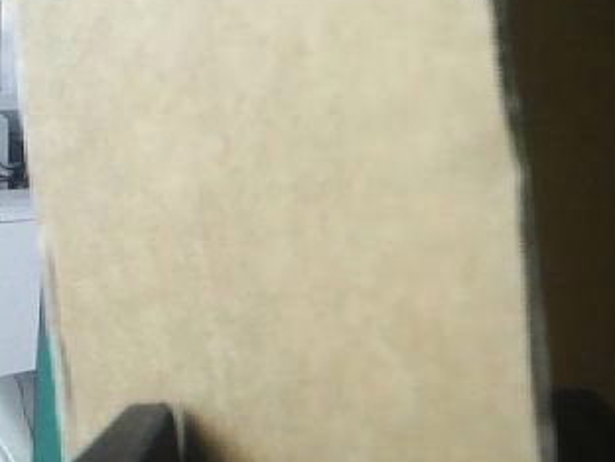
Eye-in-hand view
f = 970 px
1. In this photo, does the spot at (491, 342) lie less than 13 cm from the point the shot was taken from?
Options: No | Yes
Yes
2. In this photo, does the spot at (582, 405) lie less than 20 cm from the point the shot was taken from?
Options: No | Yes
Yes
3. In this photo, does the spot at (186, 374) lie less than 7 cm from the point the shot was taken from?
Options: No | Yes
No
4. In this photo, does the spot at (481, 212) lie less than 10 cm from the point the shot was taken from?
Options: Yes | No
Yes
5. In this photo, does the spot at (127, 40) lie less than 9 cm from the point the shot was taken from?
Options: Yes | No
No
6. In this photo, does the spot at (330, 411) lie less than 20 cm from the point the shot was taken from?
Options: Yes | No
Yes
